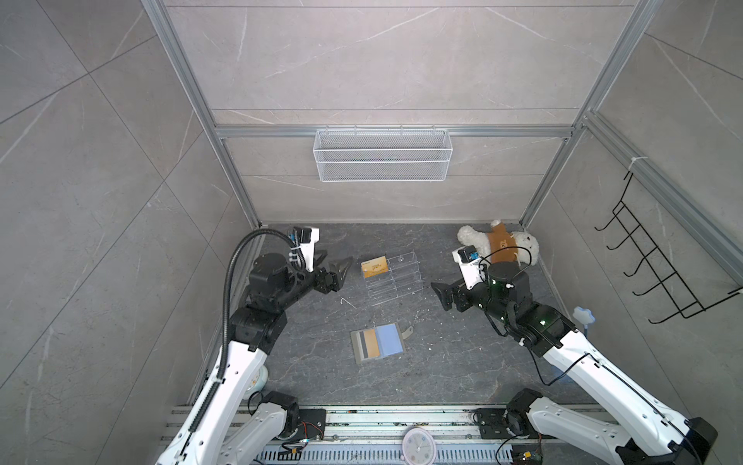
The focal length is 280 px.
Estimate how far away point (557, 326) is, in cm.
49.9
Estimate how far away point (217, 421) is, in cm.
40.3
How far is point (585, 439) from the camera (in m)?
0.51
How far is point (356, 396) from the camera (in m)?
0.80
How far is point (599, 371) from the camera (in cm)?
44.4
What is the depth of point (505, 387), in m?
0.82
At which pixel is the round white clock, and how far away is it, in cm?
(419, 445), 70.2 cm
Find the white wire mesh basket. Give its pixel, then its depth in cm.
(350, 159), 90.0 cm
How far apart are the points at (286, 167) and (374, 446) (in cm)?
94.2
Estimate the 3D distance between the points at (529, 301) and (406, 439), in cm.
46.5
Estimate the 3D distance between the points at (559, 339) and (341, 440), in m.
0.59
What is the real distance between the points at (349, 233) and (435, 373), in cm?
63.7
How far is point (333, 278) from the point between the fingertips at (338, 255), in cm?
9.9
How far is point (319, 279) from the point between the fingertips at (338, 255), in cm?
10.7
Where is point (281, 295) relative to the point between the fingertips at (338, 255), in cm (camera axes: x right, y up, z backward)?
-8.9, -7.3, 14.3
